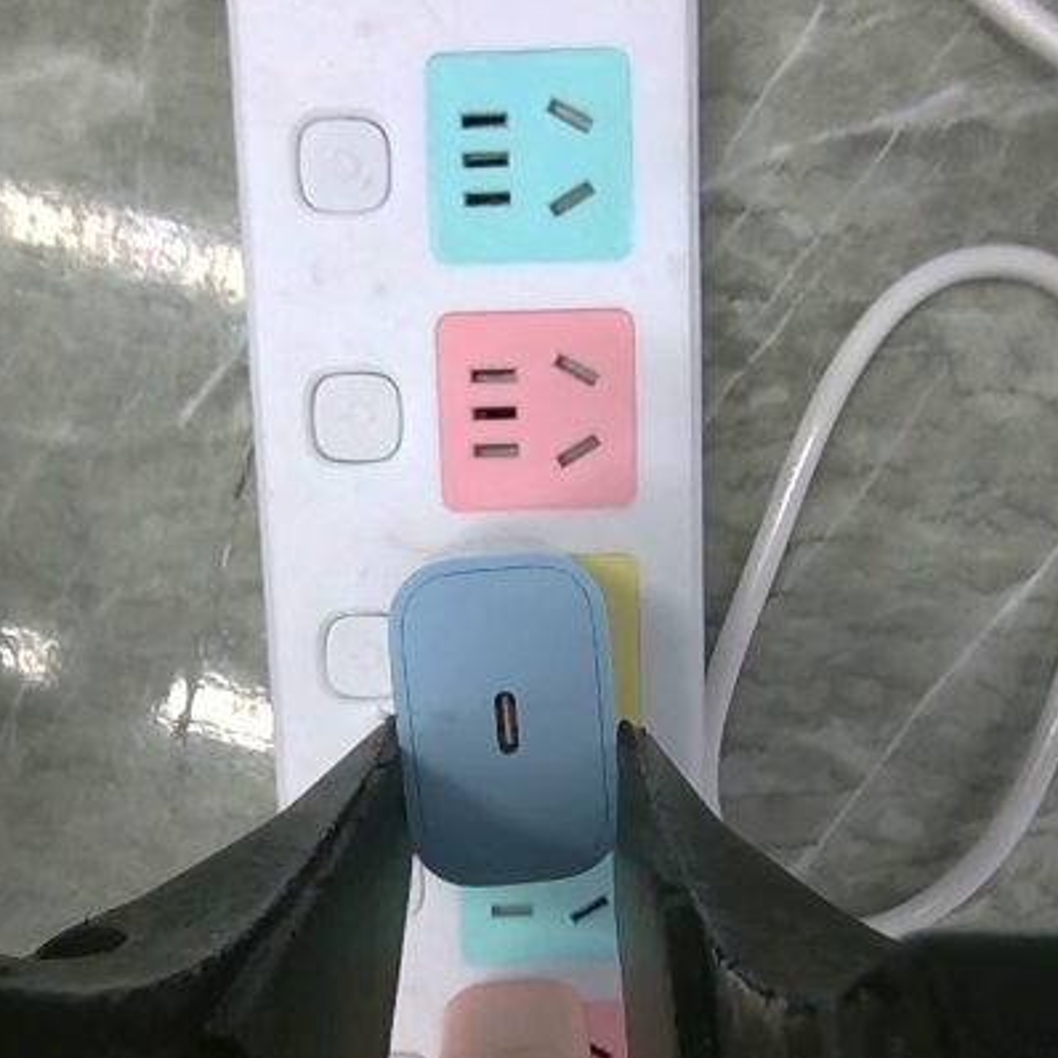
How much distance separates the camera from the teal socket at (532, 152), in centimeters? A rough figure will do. Approx. 17 centimeters
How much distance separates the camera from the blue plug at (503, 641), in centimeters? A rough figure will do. Approx. 13 centimeters
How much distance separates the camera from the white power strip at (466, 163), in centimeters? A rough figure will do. Approx. 17 centimeters
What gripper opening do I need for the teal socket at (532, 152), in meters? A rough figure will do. Approx. 0.03 meters
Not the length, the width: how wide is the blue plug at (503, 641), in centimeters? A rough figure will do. Approx. 3 centimeters
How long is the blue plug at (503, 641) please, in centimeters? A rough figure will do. Approx. 4 centimeters
